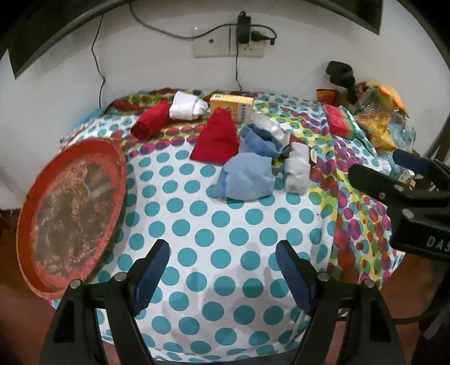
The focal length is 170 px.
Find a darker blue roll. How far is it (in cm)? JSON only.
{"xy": [261, 141], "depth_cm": 22.7}
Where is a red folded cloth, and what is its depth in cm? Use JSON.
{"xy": [216, 138], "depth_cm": 26.5}
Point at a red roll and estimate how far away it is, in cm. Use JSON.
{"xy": [150, 119], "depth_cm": 28.5}
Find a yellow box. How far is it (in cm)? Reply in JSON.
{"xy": [231, 105], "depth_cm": 30.7}
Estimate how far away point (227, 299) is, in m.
0.170
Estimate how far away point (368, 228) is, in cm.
20.6
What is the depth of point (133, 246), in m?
0.202
